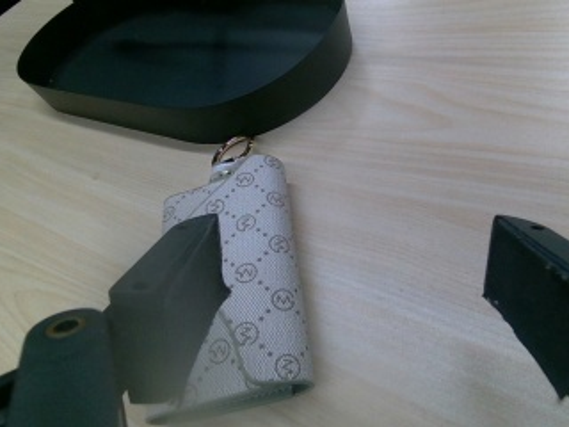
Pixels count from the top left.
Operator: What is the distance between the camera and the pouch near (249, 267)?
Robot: It's roughly 151 mm from the lens.
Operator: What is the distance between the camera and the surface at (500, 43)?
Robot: It's roughly 211 mm from the lens.
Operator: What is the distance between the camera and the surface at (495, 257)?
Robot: It's roughly 88 mm from the lens.
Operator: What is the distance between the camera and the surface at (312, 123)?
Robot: It's roughly 224 mm from the lens.
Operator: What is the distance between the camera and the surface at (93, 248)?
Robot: It's roughly 225 mm from the lens.
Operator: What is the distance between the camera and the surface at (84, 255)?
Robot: It's roughly 225 mm from the lens.
